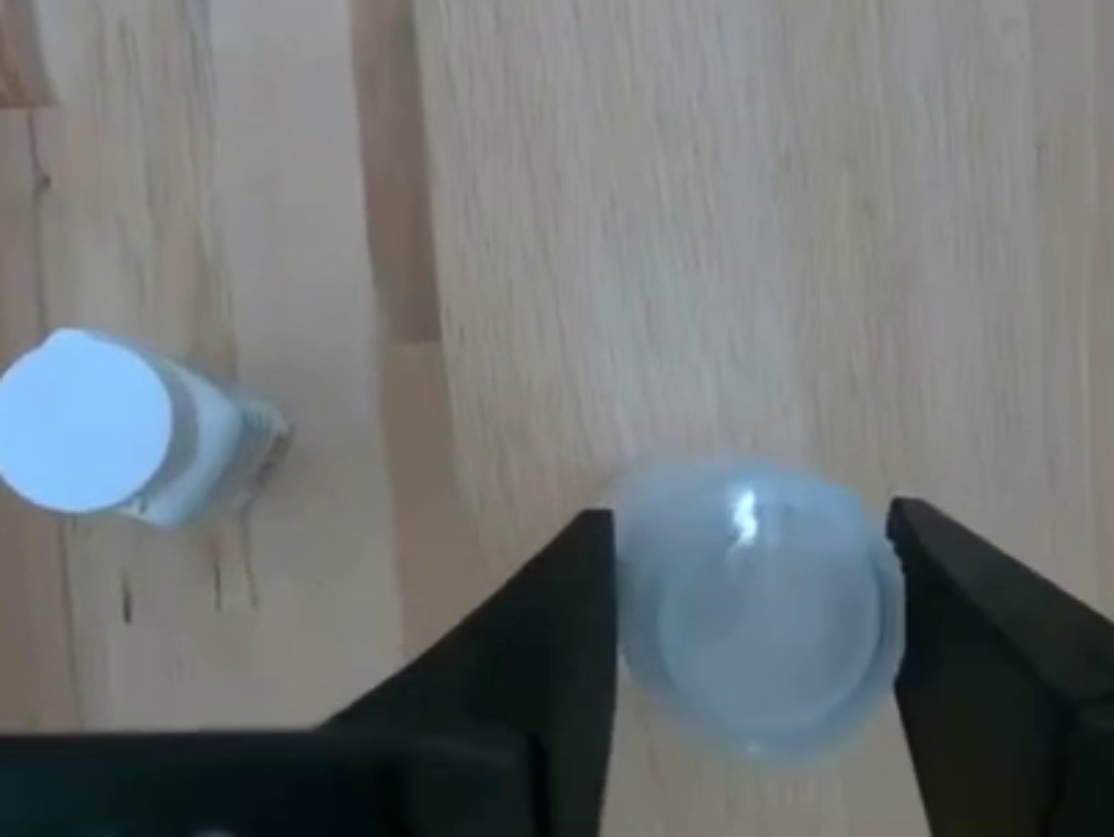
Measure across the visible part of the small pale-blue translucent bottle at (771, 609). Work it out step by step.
Real size ≈ 3.1 cm
Endpoints: (619, 619), (904, 602)
Size in the image = √((904 - 619)² + (619 - 602)²) = 286 px
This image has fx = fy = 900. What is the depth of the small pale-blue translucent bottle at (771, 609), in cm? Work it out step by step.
Depth = focal length × real size / size in the image = 900 × 3.1 / 286 = 9.8 cm
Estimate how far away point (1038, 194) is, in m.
0.17
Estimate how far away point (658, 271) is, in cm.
15.6
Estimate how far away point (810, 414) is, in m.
0.16
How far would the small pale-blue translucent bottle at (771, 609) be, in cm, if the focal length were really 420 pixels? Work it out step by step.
Depth = focal length × real size / size in the image = 420 × 3.1 / 286 = 4.6 cm
